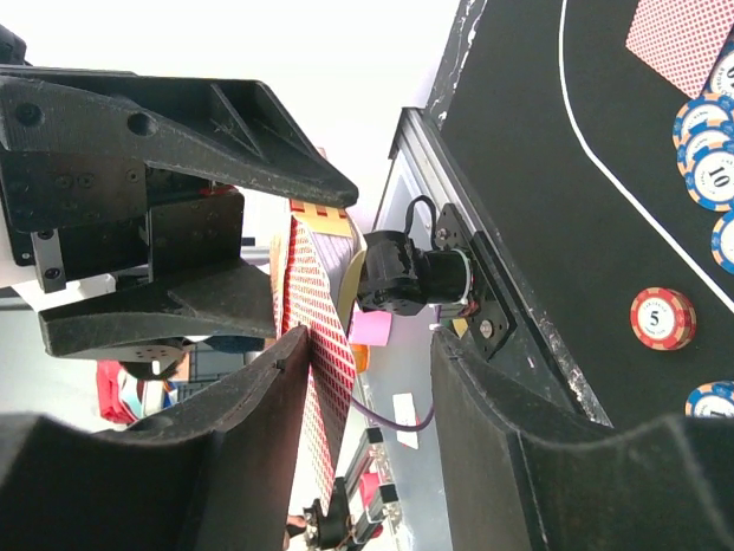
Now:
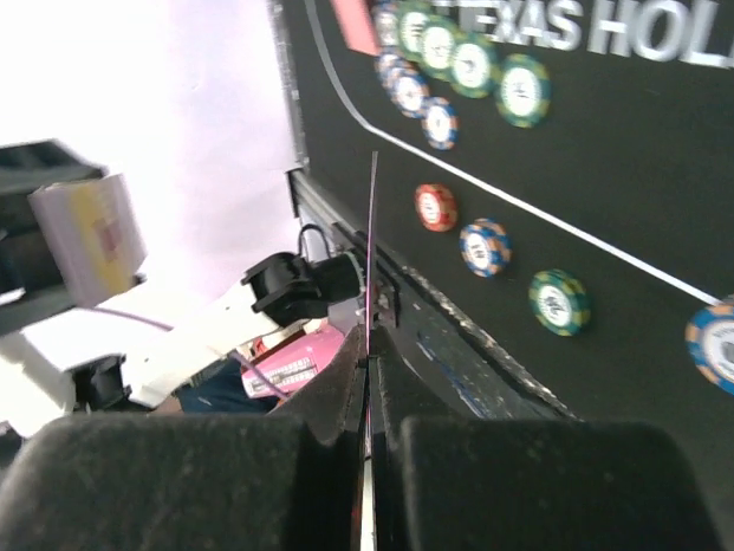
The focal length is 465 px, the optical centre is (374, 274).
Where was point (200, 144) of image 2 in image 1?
[325, 42]
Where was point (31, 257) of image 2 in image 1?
[169, 231]
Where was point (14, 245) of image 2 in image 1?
[155, 213]
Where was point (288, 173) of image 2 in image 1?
[405, 109]
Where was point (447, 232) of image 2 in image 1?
[653, 346]
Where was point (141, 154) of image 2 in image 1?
[255, 28]
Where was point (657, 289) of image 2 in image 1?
out of view
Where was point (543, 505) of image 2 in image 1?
on the gripper
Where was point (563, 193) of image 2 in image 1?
out of view
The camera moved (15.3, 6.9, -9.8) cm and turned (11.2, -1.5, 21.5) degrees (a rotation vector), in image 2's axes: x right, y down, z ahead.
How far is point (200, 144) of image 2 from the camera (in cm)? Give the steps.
Same point in image 1: (325, 42)
Lens distortion: small
Corrected for the turn = (325, 42) rotated by (-11.2, 1.5, -21.5) degrees = (280, 174)
Disparity in x = 280 - 200 = 80 px
Pixels from centre = 280 - 374 = -94 px
Depth = (focal length * move right - pixels from centre * move ahead) / disparity = (465 * 15.3 - (-94) * (-9.8)) / 80 = (7114.5 - 921.2) / 80 = 6193.3 / 80 = 77.4 cm
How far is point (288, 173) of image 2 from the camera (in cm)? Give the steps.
Same point in image 1: (405, 109)
Lens distortion: small
Corrected for the turn = (405, 109) rotated by (-11.2, 1.5, -21.5) degrees = (372, 202)
Disparity in x = 372 - 288 = 84 px
Pixels from centre = 372 - 374 = -2 px
Depth = (focal length * move right - pixels from centre * move ahead) / disparity = (465 * 15.3 - (-2) * (-9.8)) / 84 = (7114.5 - 19.6) / 84 = 7094.9 / 84 = 84.5 cm
